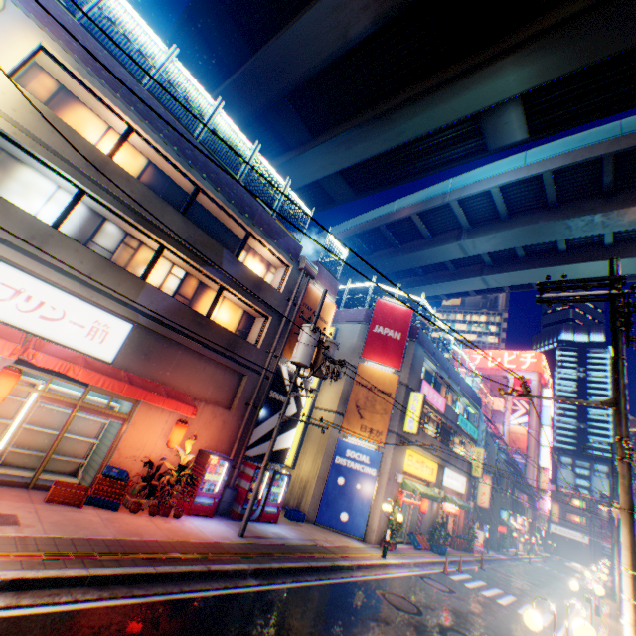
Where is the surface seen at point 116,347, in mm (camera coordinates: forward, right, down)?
(10633, -6729, 980)

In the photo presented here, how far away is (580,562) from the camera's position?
60688 millimetres

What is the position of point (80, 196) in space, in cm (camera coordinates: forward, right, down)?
(996, -742, -381)

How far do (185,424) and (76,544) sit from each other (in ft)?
15.1

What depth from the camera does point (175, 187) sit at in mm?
13086

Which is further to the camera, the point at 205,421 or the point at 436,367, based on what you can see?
the point at 436,367

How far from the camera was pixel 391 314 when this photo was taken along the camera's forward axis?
2119 cm

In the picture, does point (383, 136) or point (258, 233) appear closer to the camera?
point (258, 233)

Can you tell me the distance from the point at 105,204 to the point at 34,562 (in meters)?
9.61

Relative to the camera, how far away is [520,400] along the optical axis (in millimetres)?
57531

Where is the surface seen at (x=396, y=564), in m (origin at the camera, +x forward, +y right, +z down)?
(14.58, 3.58, 11.32)

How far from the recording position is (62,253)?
371 inches

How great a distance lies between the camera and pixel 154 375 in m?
11.6

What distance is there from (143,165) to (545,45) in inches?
774

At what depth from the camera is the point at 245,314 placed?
1548 cm

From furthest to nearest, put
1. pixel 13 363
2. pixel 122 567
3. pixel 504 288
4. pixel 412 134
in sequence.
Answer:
pixel 504 288 → pixel 412 134 → pixel 13 363 → pixel 122 567

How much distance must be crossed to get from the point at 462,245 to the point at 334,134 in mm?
14227

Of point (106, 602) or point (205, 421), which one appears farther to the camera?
point (205, 421)

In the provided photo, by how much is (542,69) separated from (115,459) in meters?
25.9

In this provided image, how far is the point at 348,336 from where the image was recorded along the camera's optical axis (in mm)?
21094

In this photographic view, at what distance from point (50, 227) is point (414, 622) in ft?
51.7

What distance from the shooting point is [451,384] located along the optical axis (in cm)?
2572

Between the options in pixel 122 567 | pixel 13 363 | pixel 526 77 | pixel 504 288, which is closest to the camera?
pixel 122 567
